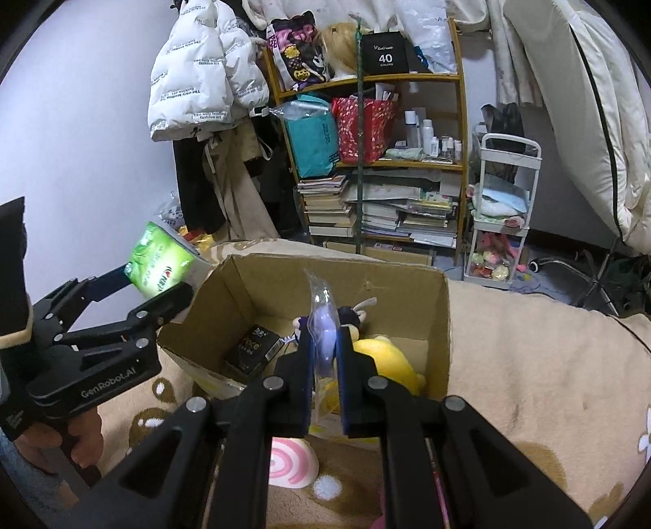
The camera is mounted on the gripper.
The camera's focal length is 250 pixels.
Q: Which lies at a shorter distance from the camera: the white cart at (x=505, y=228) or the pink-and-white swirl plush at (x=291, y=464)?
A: pink-and-white swirl plush
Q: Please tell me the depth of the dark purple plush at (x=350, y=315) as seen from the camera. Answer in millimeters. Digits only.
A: 215
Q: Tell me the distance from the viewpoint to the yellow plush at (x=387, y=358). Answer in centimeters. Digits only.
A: 19
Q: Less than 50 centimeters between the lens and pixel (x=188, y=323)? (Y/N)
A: Y
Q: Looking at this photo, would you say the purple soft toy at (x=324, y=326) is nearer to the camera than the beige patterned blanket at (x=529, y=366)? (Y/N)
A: Y
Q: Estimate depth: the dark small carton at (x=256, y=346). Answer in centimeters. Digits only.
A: 28
